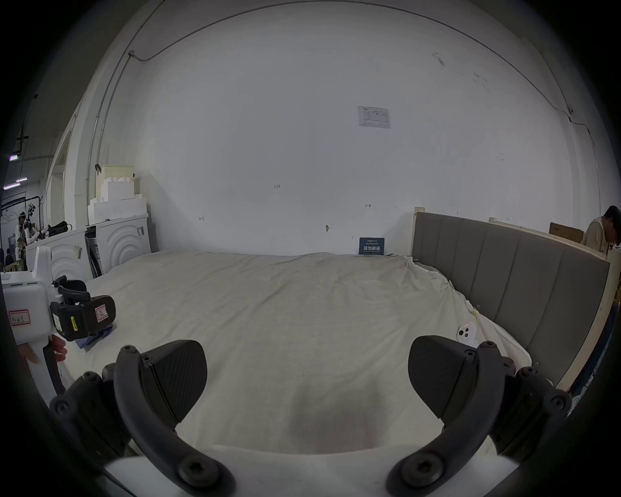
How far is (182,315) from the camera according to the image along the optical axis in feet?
1.593

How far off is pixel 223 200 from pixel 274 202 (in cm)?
40.2

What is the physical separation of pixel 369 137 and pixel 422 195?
54.4 cm

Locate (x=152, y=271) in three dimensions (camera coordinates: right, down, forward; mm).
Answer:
(-931, 130, 815)

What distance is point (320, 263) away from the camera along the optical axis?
1.016 m

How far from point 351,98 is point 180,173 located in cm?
146.5

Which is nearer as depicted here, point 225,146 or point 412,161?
point 412,161

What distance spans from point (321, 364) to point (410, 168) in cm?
126.5

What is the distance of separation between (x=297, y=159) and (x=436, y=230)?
950 mm

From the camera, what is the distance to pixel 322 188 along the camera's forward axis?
3.828 ft

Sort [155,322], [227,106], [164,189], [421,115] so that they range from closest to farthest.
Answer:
[155,322] < [421,115] < [227,106] < [164,189]

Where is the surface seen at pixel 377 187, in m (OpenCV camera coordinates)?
(0.443, -0.412, 1.129)

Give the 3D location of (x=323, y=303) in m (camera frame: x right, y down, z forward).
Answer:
(0.044, 0.184, 0.607)

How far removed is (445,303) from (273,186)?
45.91 inches

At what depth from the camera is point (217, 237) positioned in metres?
1.316

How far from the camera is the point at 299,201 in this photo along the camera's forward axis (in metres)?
1.201

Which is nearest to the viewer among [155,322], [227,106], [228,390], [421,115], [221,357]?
[228,390]

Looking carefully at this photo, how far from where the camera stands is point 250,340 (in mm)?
424

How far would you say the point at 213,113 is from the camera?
3.518 ft

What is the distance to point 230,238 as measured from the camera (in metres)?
1.308

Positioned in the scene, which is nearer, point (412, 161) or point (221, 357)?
point (221, 357)

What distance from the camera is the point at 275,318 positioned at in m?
0.522

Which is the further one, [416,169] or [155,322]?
[416,169]
